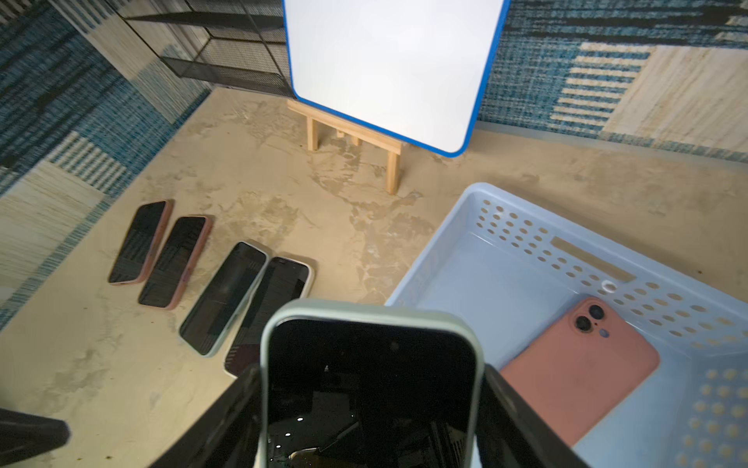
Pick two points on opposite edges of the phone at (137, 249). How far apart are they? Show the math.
Actual size ~ 15.0 cm
Opposite edges: (125, 283), (157, 201)
Apparent size = sqrt((157 - 125)**2 + (283 - 201)**2) = 88 px
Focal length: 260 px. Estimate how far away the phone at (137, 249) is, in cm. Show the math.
Depth = focal length * actual size / apparent size = 260 * 15.0 / 88 = 44.3 cm
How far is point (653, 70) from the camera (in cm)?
31.2
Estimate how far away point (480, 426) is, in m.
0.087
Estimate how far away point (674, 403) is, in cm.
23.9
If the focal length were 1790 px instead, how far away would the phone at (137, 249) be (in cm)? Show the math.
Depth = focal length * actual size / apparent size = 1790 * 15.0 / 88 = 305.1 cm
